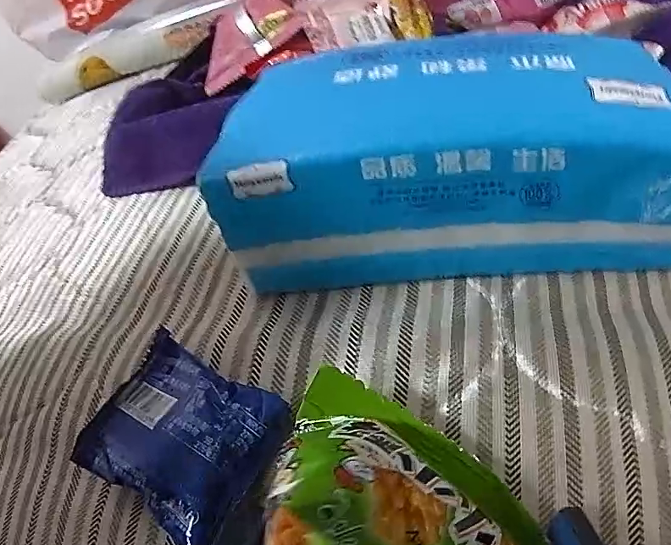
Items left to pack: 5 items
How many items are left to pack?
5 items
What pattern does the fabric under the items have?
Stripes
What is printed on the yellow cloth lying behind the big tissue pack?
The cloth there is purple, not yellow.
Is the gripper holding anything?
No gripper is clearly visible, and nothing is plainly being held.
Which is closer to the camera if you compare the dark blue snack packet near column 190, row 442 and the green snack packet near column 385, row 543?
green snack packet
